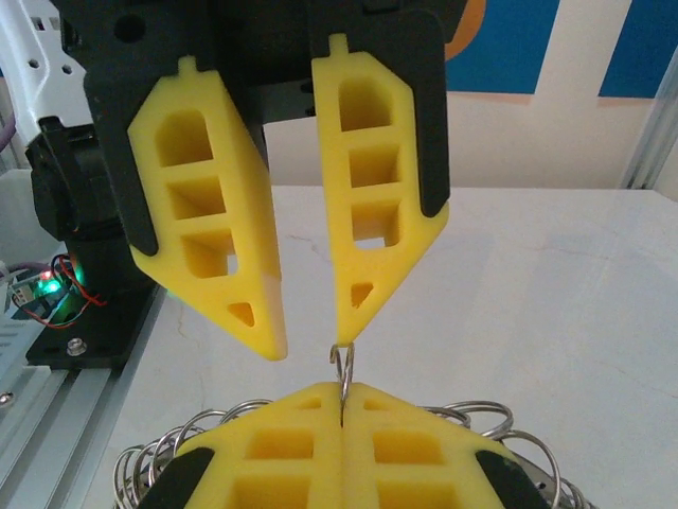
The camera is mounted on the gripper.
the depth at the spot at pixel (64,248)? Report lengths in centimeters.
42.4cm
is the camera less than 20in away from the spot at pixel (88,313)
yes
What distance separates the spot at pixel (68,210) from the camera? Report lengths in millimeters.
295mm
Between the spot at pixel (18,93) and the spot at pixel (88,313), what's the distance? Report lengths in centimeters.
16.8cm
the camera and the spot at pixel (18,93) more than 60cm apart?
no
